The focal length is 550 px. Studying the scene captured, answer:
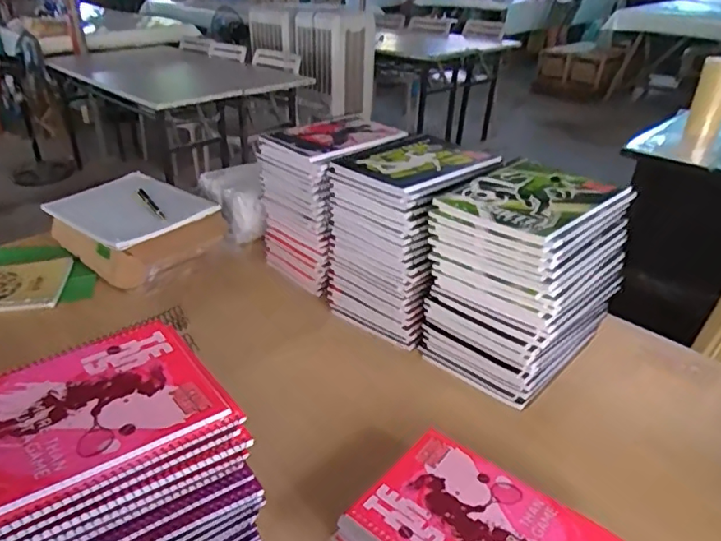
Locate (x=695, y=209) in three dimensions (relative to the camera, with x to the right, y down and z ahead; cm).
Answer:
(123.5, -22.4, 219.8)

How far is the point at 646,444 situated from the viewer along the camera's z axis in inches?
27.19

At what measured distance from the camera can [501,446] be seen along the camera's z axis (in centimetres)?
68.0

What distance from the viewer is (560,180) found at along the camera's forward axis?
74.9 centimetres

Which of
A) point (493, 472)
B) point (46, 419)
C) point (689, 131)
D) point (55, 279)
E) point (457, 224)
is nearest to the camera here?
point (46, 419)

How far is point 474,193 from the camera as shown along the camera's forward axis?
713 millimetres

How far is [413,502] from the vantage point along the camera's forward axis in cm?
51.6

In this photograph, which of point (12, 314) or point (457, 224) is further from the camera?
point (12, 314)

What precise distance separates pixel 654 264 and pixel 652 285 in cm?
9.0

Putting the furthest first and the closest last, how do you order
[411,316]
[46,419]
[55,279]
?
[55,279] → [411,316] → [46,419]

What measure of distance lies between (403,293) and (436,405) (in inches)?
6.24

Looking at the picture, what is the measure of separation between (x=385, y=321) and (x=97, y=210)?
626 mm

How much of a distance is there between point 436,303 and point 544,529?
1.059 feet

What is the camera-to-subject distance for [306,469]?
0.60m

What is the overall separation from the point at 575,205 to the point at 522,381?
0.720 ft

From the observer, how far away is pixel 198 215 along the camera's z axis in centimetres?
99.3

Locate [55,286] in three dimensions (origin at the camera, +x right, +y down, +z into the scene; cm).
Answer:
(-53.8, 2.8, 91.7)

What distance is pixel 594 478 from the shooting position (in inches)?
25.42

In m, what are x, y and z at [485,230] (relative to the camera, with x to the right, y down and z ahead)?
(0.141, -0.045, 0.649)

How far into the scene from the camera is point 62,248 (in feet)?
3.36

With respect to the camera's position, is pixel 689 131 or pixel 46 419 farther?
pixel 689 131

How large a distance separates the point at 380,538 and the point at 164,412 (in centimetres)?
22.1

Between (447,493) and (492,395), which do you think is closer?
(447,493)
